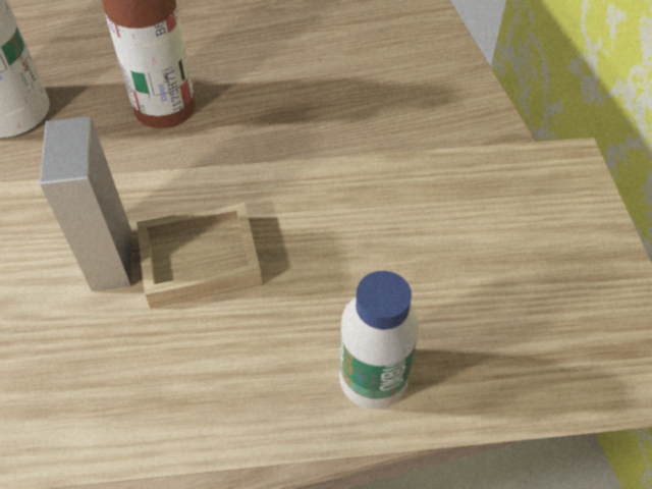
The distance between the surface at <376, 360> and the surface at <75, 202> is 20.1 centimetres.
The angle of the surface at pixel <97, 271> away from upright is 0°.
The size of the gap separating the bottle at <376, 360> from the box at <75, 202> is 16.1 centimetres.
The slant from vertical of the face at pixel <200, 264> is 90°.
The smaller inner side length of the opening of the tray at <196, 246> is 5.1 centimetres.
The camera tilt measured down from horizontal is 53°.
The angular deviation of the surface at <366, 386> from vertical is 0°.
